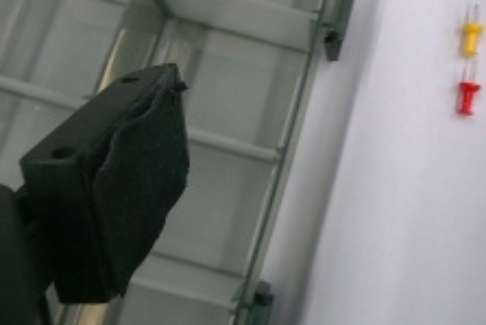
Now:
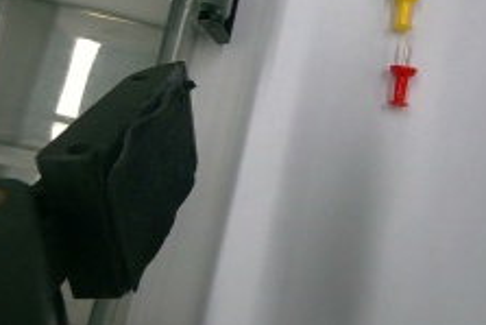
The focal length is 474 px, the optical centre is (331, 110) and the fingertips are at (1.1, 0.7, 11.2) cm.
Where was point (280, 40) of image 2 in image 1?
[374, 60]
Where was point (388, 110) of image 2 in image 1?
[456, 117]
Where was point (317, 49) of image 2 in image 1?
[401, 68]
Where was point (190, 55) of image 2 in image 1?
[314, 70]
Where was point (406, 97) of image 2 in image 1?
[471, 107]
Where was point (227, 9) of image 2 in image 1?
[345, 36]
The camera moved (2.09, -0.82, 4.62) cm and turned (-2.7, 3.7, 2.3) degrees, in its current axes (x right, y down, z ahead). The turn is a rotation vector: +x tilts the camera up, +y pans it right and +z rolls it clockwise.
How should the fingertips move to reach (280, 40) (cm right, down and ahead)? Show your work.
Same point in image 1: (374, 60)
Lens distortion: small
With the camera's turn undone = (374, 60) rotated by (2.7, -3.7, -2.3) degrees = (341, 36)
Parallax in x = 341 - 280 = 61 px
Pixels from centre = 341 - 331 = 10 px
Depth = (focal length · move right - pixels from centre · move ahead) / parallax = (474 · 2.09 - 10 · 4.62) / 61 = (990.66 - 46.2) / 61 = 944.46 / 61 = 15.5 cm
Right of the camera = (x - centre x) · depth / focal length = (280 - 331) · 15.5 / 474 = -1.7 cm
Down from the camera = (y - centre y) · depth / focal length = (40 - 110) · 15.5 / 474 = -2.3 cm
From the fingertips = (right, down, depth) - fingertips = (-1.7, -2.3, 15.5) - (1.1, 0.7, 11.2) = (-2.8, -3.0, 4.3) cm
Between the fingers? no
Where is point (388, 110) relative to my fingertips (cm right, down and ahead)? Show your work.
Same point in image 1: (456, 117)
Lens distortion: small
With the camera's turn undone = (456, 117) rotated by (2.7, -3.7, -2.3) degrees = (424, 90)
Parallax in x = 424 - 388 = 36 px
Pixels from centre = 424 - 331 = 93 px
Depth = (focal length · move right - pixels from centre · move ahead) / parallax = (474 · 2.09 - 93 · 4.62) / 36 = (990.66 - 429.66) / 36 = 561 / 36 = 15.6 cm
Right of the camera = (x - centre x) · depth / focal length = (388 - 331) · 15.6 / 474 = 1.9 cm
Down from the camera = (y - centre y) · depth / focal length = (110 - 110) · 15.6 / 474 = 0.0 cm
From the fingertips = (right, down, depth) - fingertips = (1.9, 0.0, 15.6) - (1.1, 0.7, 11.2) = (0.8, -0.7, 4.4) cm
Between the fingers? no
